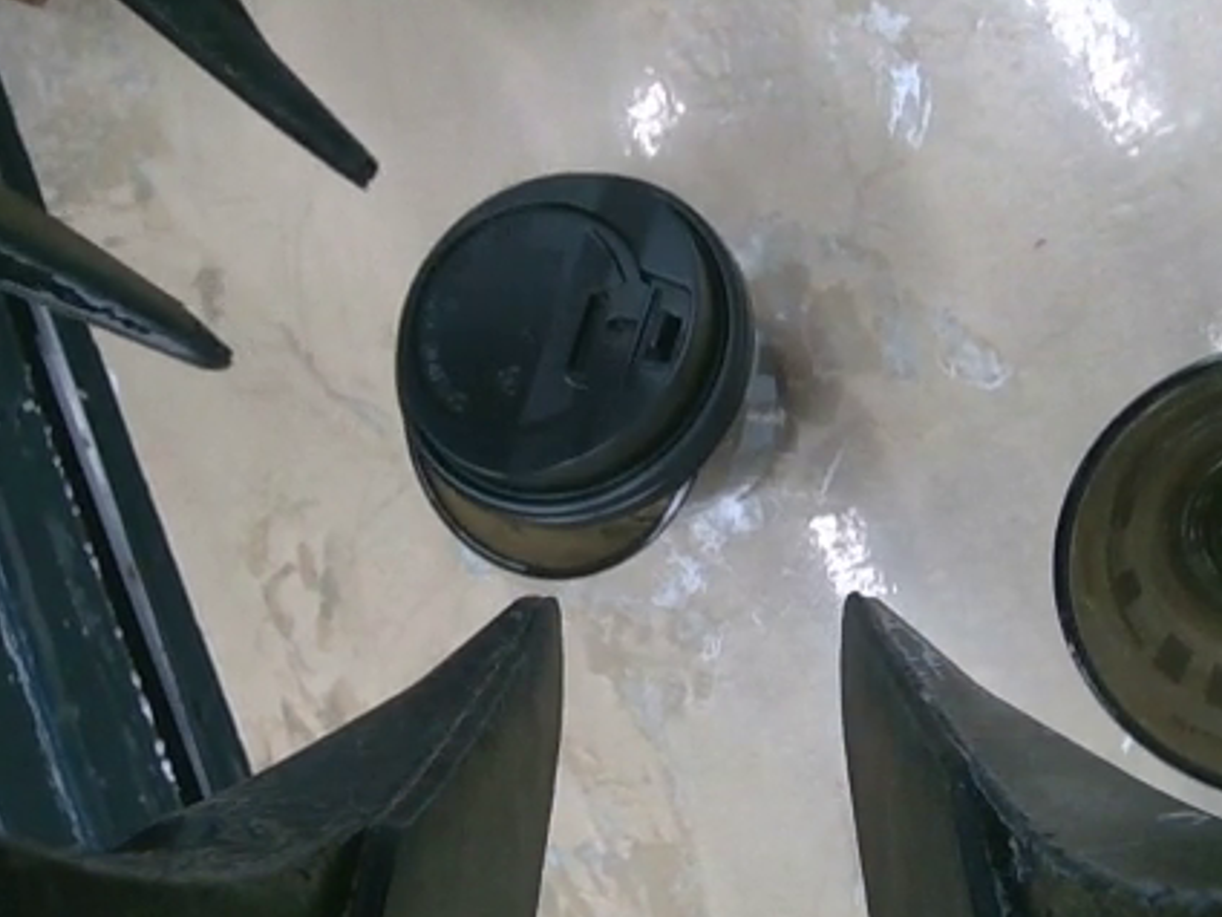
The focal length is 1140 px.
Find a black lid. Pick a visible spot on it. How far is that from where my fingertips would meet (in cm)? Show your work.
Where the fingertips would meet: pixel (698, 621), depth: about 14.9 cm
Black lid: pixel (566, 344), depth: about 26.3 cm
Ahead = object depth - fingertip depth = 26.3 - 14.9 = 11.4 cm
Right of the fingertips: about -3.2 cm
Down from the fingertips: about -5.0 cm
Distance = sqrt(ahead^2 + right^2 + down^2) = sqrt(11.4^2 + (-3.2)^2 + (-5.0)^2) = 12.9 cm
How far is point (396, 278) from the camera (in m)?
0.414
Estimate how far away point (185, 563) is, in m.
0.468
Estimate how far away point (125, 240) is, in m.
0.473
